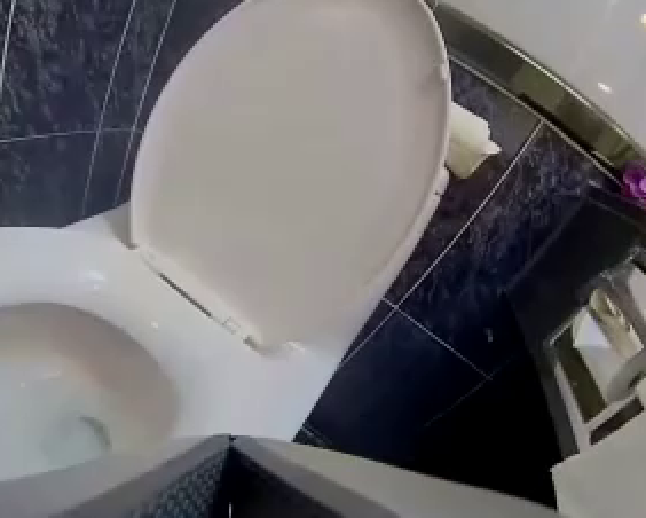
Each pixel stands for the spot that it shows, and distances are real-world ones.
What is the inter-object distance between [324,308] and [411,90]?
260mm

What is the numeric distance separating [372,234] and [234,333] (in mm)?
197

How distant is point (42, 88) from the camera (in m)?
0.419

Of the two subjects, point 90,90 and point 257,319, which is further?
point 90,90

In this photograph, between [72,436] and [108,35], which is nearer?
[72,436]

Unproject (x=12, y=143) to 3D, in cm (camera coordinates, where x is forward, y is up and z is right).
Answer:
(42.2, 20.7, -51.6)

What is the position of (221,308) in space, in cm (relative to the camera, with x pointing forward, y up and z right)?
(41.8, -6.3, -12.6)

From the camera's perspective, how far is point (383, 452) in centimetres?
80.1

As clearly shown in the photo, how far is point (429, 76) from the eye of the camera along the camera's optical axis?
1.151 feet

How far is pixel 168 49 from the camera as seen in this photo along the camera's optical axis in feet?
2.004

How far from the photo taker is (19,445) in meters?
0.297

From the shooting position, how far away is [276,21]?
1.198ft

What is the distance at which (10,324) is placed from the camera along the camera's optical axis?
0.297m

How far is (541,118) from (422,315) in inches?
15.25

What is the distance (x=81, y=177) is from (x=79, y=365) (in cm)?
46.5

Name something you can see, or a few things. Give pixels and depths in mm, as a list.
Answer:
- lid [292, 159]: 393 mm

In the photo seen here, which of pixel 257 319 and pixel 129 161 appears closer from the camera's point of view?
pixel 257 319

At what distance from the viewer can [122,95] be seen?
1.977ft
